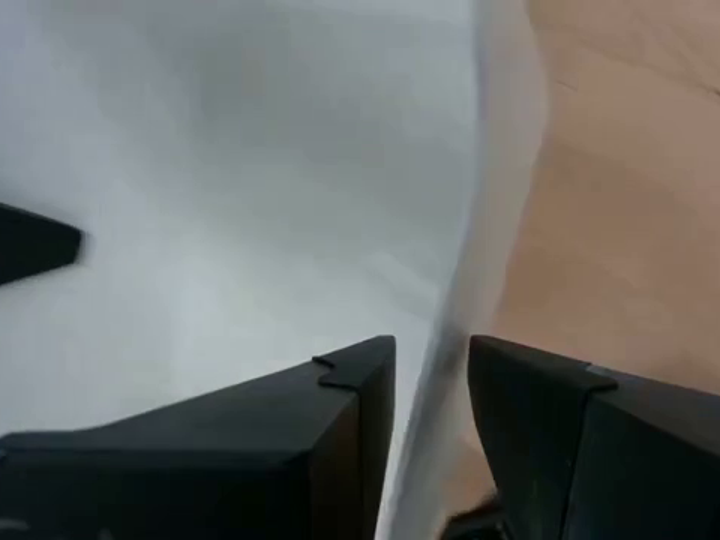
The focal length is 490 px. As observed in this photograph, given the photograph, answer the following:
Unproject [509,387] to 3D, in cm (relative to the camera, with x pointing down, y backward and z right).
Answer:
(2.0, -8.2, 2.6)

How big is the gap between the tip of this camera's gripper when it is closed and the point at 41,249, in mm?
125

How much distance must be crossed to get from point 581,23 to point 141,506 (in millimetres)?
296

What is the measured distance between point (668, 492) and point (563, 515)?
2.2 cm

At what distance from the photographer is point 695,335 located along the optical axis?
24.2 cm

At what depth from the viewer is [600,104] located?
0.829 ft

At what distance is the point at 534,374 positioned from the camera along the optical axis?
0.244 ft

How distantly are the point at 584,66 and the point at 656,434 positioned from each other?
257mm

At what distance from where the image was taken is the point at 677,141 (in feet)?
0.777

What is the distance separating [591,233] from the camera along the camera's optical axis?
0.857ft

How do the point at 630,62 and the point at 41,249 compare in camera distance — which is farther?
the point at 630,62

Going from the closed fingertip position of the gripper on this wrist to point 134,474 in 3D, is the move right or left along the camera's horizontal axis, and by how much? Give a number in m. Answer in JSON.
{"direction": "left", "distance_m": 0.033}

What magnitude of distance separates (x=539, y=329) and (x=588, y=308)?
0.100 ft

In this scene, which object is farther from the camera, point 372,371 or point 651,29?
point 651,29

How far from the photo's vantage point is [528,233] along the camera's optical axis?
27.9 cm

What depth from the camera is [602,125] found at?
253 mm

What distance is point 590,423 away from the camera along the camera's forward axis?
0.202ft

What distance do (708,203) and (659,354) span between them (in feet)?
0.271

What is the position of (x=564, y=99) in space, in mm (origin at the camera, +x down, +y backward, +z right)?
(-94, -261, 113)

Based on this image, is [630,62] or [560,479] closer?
[560,479]

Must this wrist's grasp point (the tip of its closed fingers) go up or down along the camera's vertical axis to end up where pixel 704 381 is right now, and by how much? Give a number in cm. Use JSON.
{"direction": "down", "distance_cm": 3.9}

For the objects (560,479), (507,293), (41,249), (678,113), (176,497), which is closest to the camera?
(176,497)

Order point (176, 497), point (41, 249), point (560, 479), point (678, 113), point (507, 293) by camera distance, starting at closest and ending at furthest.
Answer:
point (176, 497) → point (560, 479) → point (41, 249) → point (678, 113) → point (507, 293)

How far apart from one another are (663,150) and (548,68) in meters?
0.076

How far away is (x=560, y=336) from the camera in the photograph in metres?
0.275

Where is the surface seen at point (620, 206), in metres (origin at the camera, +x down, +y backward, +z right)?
(-0.034, -0.253, 0.140)

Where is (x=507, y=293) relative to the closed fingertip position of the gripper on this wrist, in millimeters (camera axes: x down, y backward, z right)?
(-6, -180, 72)
